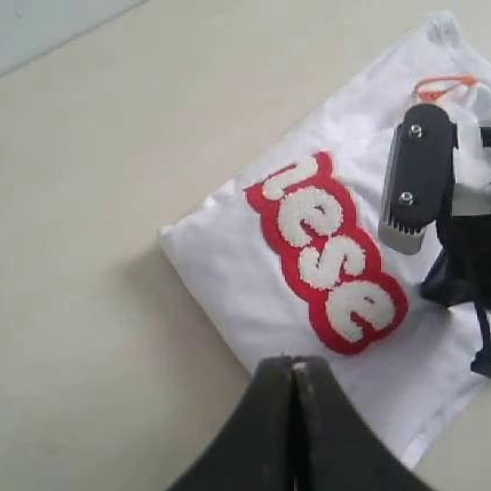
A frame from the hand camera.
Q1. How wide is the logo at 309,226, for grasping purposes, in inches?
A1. About 2.7 in across.

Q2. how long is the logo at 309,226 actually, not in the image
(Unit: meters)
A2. 0.141 m, roughly.

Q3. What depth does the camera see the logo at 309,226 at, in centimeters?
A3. About 39.9 cm from the camera.

